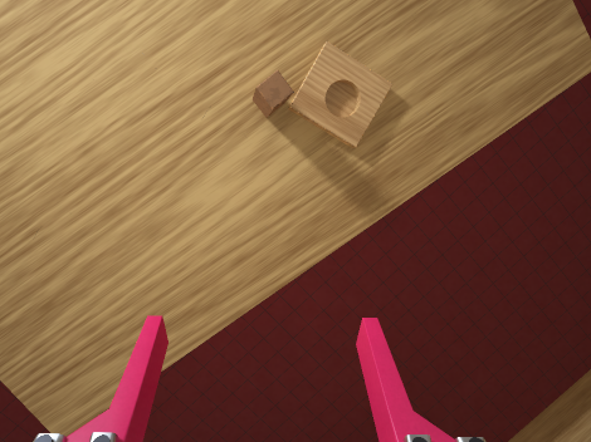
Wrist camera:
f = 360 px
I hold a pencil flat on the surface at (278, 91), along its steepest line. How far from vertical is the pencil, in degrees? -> 90
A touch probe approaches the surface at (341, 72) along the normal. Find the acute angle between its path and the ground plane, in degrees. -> 90
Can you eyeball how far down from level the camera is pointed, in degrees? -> 76
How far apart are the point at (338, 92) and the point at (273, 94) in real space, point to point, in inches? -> 3
